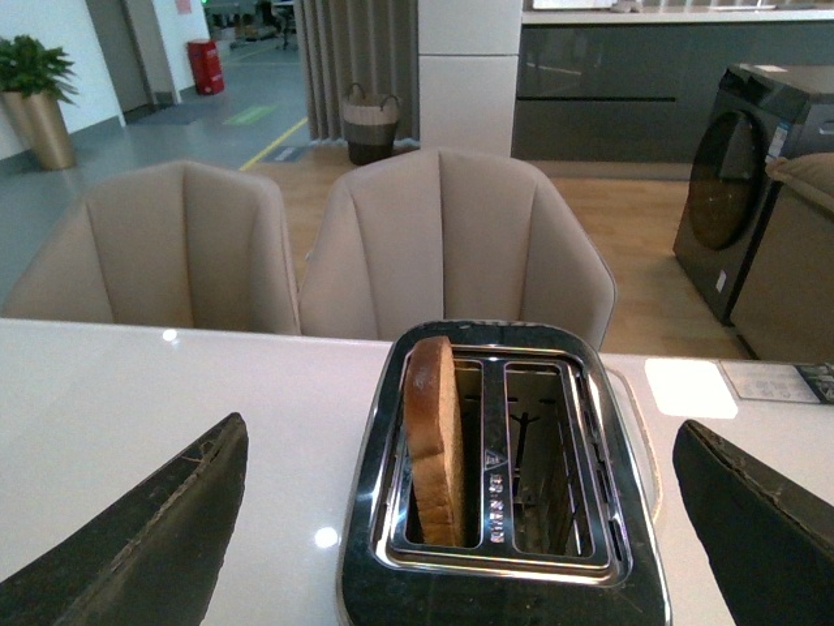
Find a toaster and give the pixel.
(502, 574)
